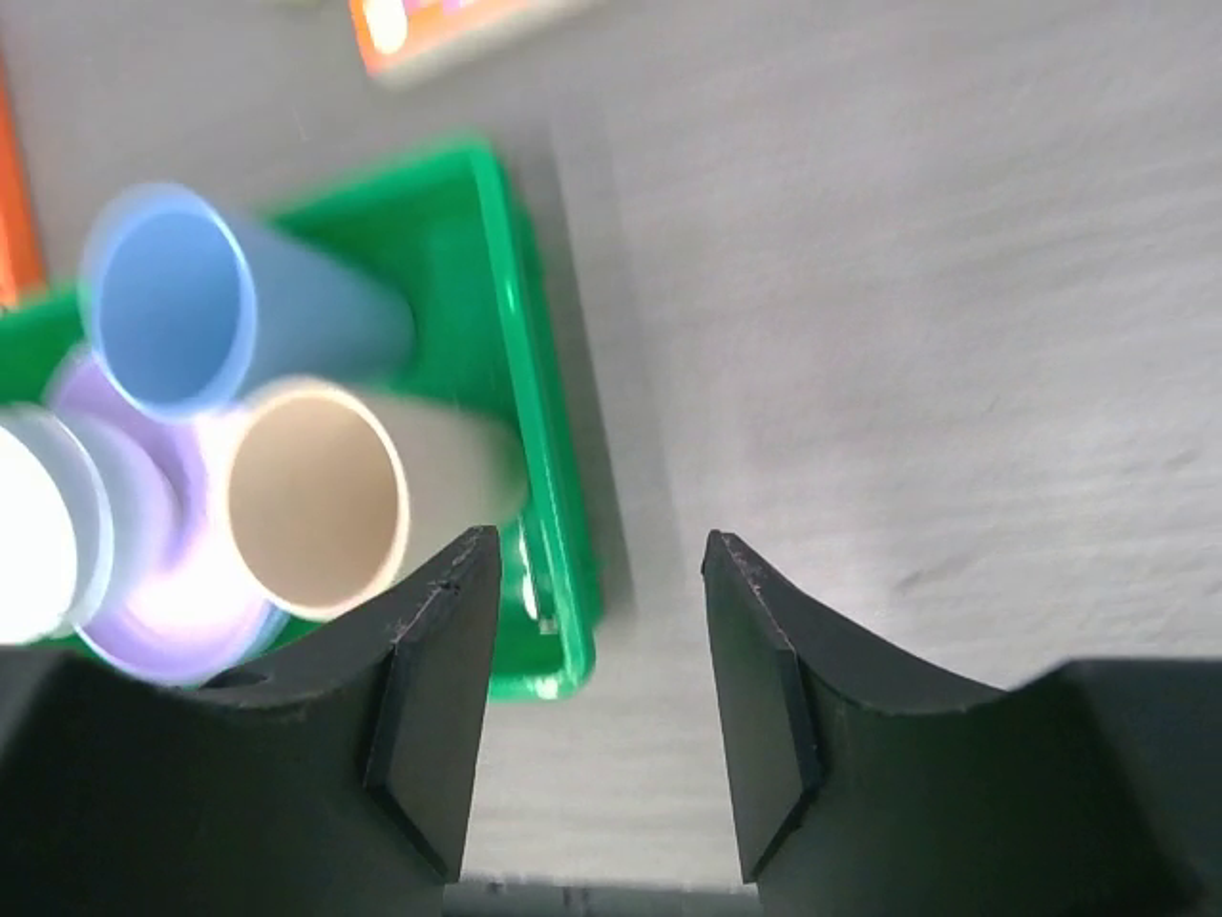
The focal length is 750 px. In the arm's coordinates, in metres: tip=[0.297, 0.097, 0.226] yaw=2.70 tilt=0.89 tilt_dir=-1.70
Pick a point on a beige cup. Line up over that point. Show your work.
Beige cup: pixel (350, 486)
Going straight down, the gripper lands at: (769, 478)
Offset right in the picture ≈ -0.165 m
Offset up in the picture ≈ -0.003 m
Picture right, in the arm's axes = (cos(yaw), sin(yaw)) = (cos(2.70), sin(2.70)) = (-0.904, 0.427)
Picture up, in the arm's axes = (-sin(yaw), cos(yaw)) = (-0.427, -0.904)
Move = offset right * picture right + offset up * picture up = -0.165 * (-0.904, 0.427) + (-0.003) * (-0.427, -0.904) = (0.150, -0.068) m
Target = tip + move = (0.297, 0.097) + (0.150, -0.068) = (0.447, 0.029) m
Length of the move = sqrt(0.150^2 + (-0.068)^2) = 0.165 m
Already lined up (within 0.02 m)? 0.165 >= 0.02, so no
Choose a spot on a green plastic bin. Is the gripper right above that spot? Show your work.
Green plastic bin: pixel (434, 224)
Going straight down, the gripper lands at: (769, 478)
Offset right in the picture ≈ -0.177 m
Offset up in the picture ≈ 0.130 m
Picture right, in the arm's axes = (cos(yaw), sin(yaw)) = (cos(2.70), sin(2.70)) = (-0.904, 0.427)
Picture up, in the arm's axes = (-sin(yaw), cos(yaw)) = (-0.427, -0.904)
Move = offset right * picture right + offset up * picture up = -0.177 * (-0.904, 0.427) + 0.130 * (-0.427, -0.904) = (0.104, -0.193) m
Target = tip + move = (0.297, 0.097) + (0.104, -0.193) = (0.401, -0.096) m
Length of the move = sqrt(0.104^2 + (-0.193)^2) = 0.219 m
Lined up (within 0.02 m)? 0.219 >= 0.02, so no
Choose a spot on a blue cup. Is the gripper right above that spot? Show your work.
Blue cup: pixel (205, 304)
Going straight down, the gripper lands at: (769, 478)
Offset right in the picture ≈ -0.235 m
Offset up in the picture ≈ 0.077 m
Picture right, in the arm's axes = (cos(yaw), sin(yaw)) = (cos(2.70), sin(2.70)) = (-0.904, 0.427)
Picture up, in the arm's axes = (-sin(yaw), cos(yaw)) = (-0.427, -0.904)
Move = offset right * picture right + offset up * picture up = -0.235 * (-0.904, 0.427) + 0.077 * (-0.427, -0.904) = (0.180, -0.170) m
Target = tip + move = (0.297, 0.097) + (0.180, -0.170) = (0.477, -0.073) m
Length of the move = sqrt(0.180^2 + (-0.170)^2) = 0.248 m
Lined up (within 0.02 m)? 0.248 >= 0.02, so no
